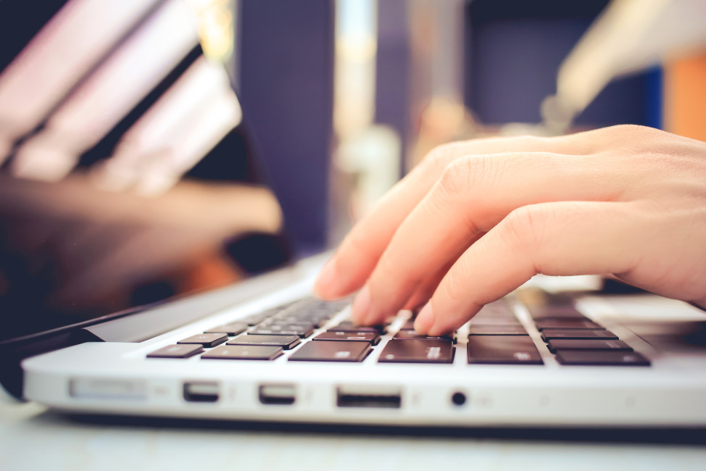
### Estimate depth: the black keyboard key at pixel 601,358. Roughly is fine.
Approximately 11 centimeters

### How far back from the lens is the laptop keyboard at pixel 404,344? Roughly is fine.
Approximately 13 centimeters

